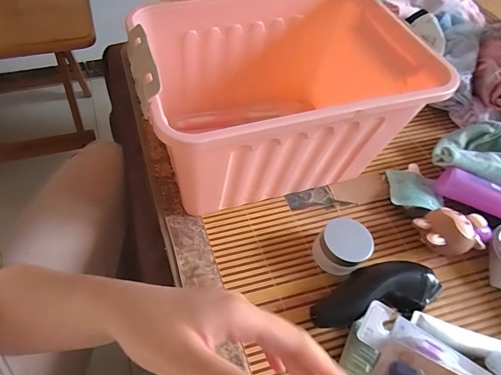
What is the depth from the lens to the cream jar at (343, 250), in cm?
39.4
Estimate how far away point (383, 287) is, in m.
0.339
